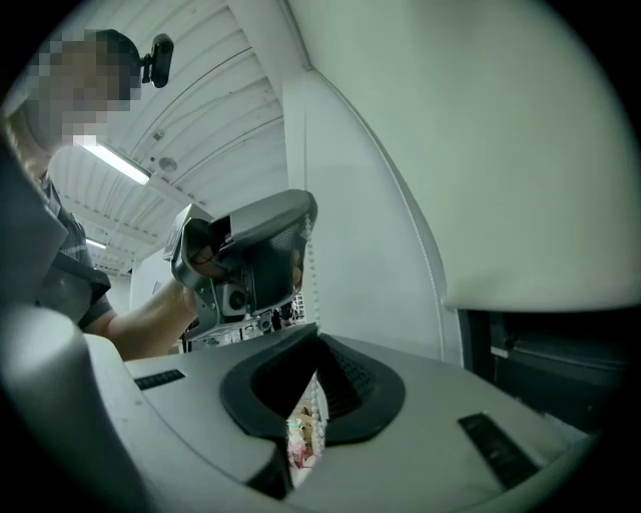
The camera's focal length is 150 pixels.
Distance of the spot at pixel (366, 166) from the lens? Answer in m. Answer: Approximately 0.279 m
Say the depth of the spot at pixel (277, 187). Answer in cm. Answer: Approximately 185.0 cm
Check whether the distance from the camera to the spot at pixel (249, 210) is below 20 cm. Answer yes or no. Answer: Yes
